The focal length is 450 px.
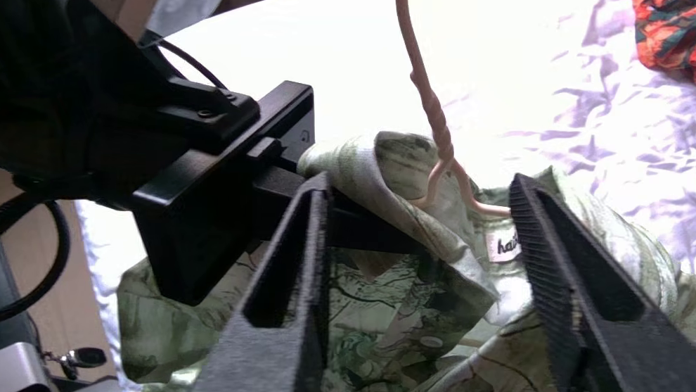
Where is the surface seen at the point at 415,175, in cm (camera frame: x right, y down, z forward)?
(2.5, -0.8, 16.8)

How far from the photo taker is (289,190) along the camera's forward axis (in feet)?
0.56

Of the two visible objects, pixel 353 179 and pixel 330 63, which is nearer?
pixel 353 179

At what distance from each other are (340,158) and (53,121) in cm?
10.7

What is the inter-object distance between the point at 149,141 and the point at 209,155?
0.03 m

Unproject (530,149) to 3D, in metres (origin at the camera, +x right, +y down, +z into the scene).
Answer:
(0.275, -0.070, 0.661)

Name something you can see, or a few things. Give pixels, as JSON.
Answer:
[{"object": "hanger", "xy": [438, 122]}]

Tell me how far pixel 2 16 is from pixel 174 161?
71 millimetres

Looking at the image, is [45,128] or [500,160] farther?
[500,160]

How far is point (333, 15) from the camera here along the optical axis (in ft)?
2.55

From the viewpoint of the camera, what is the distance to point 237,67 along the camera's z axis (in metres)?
0.72

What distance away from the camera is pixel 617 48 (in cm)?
75.7

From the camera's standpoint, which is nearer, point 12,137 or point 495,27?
point 12,137

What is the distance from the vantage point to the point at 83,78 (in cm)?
17.1

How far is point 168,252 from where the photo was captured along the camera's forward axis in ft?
0.52

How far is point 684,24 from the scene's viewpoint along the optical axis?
0.69 m

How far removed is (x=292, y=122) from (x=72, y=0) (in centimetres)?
8.9

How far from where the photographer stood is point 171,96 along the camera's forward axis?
179mm
